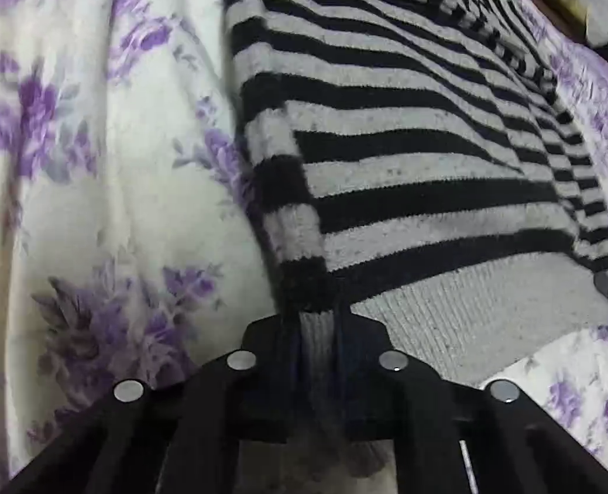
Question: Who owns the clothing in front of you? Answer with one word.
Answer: Unknown

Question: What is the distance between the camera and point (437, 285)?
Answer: About 0.146 metres from the camera.

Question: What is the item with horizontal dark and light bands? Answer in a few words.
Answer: A striped knitted sweater

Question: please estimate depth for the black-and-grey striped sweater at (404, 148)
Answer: Close to 0.157 metres.

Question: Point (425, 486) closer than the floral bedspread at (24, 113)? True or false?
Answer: true

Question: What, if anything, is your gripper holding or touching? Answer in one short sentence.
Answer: My gripper has the edge of the striped knitted sweater between its fingers.

